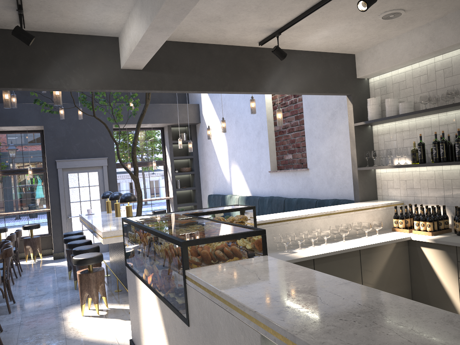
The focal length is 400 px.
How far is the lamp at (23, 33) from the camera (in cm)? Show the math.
Edges: (19, 13), (29, 45)
Real size ≈ 25.5 cm
Size in the image = √((29 − 19)² + (45 − 13)²) = 34 px
Distance from the camera = focal length × real size ÷ size in the image = 400 × 25.5 ÷ 34 = 300.0 cm
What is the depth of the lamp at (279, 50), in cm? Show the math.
Edges: (276, 37), (285, 57)
Real size ≈ 22.6 cm
Size in the image = √((285 − 276)² + (57 − 37)²) = 22 px
Distance from the camera = focal length × real size ÷ size in the image = 400 × 22.6 ÷ 22 = 410.9 cm
